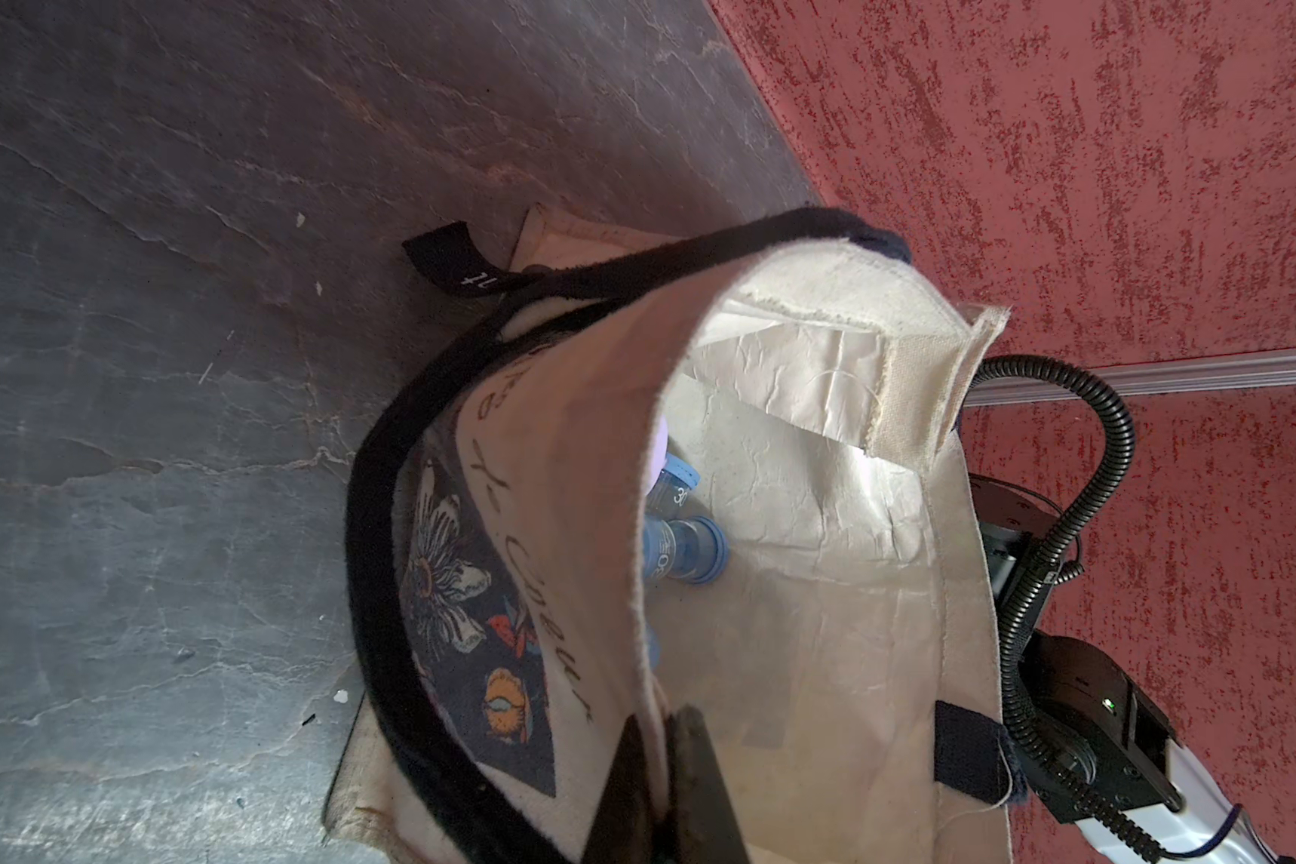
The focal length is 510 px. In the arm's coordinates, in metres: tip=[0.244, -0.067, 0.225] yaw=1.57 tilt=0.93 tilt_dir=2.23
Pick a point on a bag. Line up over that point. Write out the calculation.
Bag: at (836, 379)
Where the gripper would land: (335, 578)
Offset right in the picture ≈ 0.156 m
Offset up in the picture ≈ 0.086 m
Picture right, in the arm's axes = (cos(yaw), sin(yaw)) = (cos(1.57), sin(1.57)) = (0.001, 1.000)
Picture up, in the arm's axes = (-sin(yaw), cos(yaw)) = (-1.000, 0.001)
Move = offset right × picture right + offset up × picture up = 0.156 × (0.001, 1.000) + 0.086 × (-1.000, 0.001) = (-0.086, 0.156) m
New position = tip + move = (0.244, -0.067) + (-0.086, 0.156) = (0.158, 0.089) m
Distance to move = √((-0.086)² + 0.156²) = 0.178 m
Lined up before the move (within 0.02 m)? 0.178 ≥ 0.02, so no
